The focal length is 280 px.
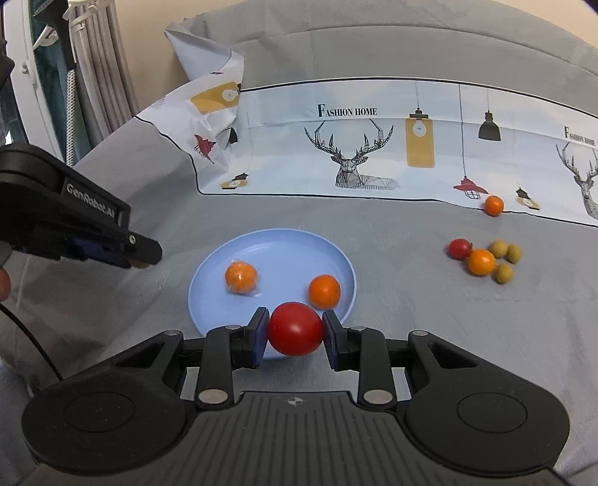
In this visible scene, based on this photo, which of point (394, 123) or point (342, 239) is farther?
point (394, 123)

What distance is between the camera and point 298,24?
0.462 metres

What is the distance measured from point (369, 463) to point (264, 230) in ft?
1.205

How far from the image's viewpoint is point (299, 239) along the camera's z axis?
1.253ft

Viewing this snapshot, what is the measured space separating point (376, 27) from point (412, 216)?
409 mm

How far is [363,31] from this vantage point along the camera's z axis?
17.32 inches

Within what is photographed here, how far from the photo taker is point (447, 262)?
1.119ft

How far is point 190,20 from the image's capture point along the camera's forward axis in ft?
1.669

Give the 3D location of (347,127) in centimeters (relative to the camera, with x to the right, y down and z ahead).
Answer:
(10.8, -26.3, 55.3)

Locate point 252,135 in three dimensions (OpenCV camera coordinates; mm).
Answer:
(-103, -269, 610)

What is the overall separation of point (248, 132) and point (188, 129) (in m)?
0.154

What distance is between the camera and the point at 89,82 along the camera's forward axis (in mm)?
528

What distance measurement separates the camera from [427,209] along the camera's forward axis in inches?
17.02

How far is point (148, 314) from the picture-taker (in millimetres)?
316

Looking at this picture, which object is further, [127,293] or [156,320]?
[127,293]

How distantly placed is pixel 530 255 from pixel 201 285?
0.483m

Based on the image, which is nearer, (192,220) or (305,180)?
(192,220)
